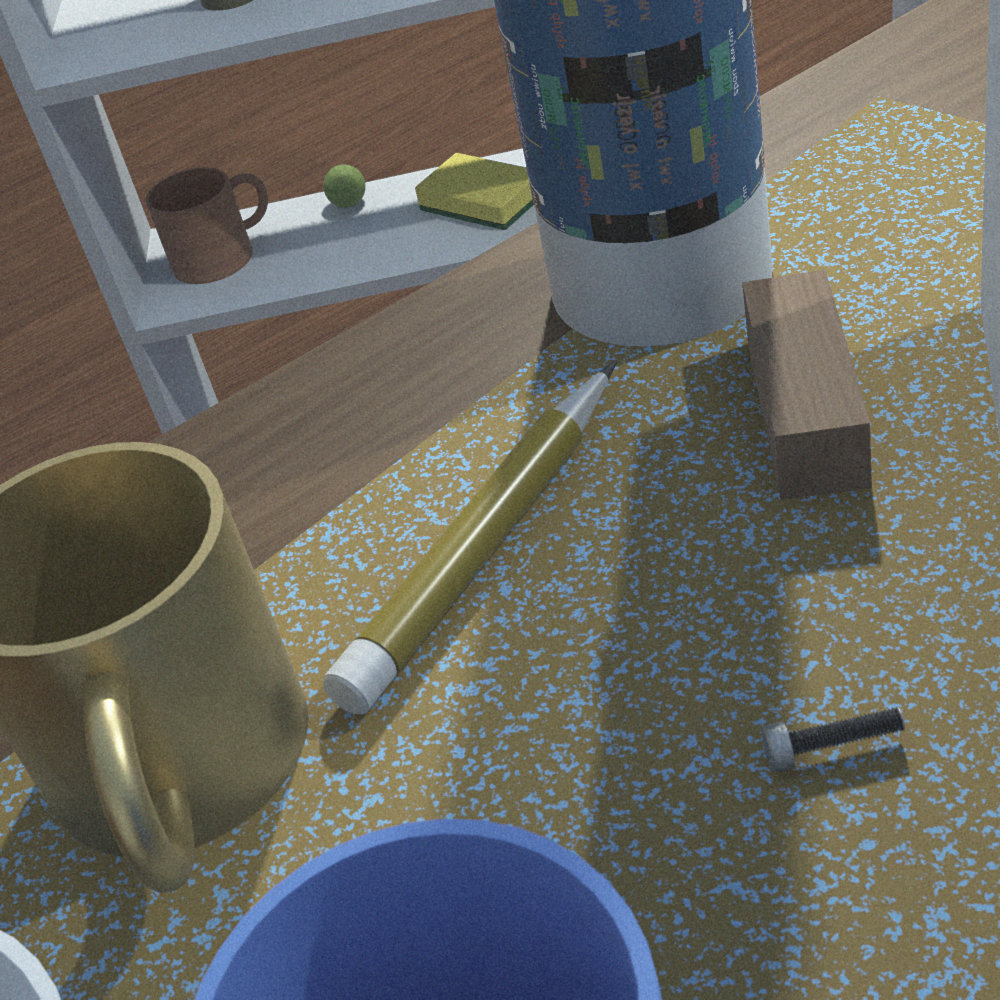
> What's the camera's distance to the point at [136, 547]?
Roughly 0.404 meters from the viewpoint.
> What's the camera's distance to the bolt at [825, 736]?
Roughly 0.360 meters from the viewpoint.
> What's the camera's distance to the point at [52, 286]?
Roughly 2.180 meters from the viewpoint.
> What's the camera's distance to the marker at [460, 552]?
Roughly 0.422 meters from the viewpoint.
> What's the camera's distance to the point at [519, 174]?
Roughly 1.554 meters from the viewpoint.
